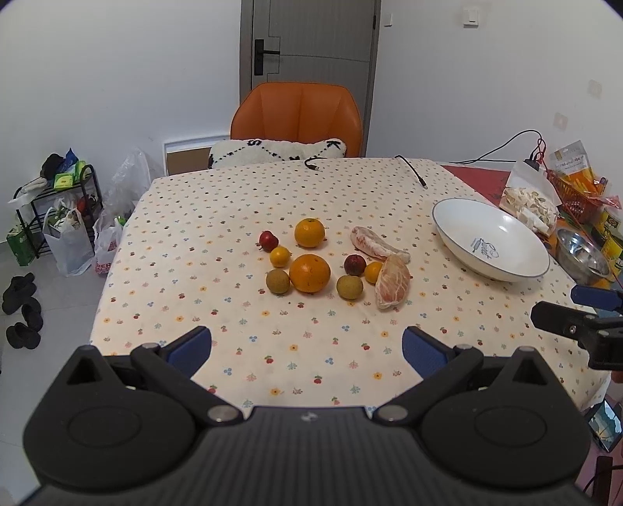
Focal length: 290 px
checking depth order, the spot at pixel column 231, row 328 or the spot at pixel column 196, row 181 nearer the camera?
spot at pixel column 231, row 328

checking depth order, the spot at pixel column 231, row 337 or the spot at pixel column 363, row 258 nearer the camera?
spot at pixel column 231, row 337

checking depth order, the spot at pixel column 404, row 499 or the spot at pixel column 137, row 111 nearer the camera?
spot at pixel column 404, row 499

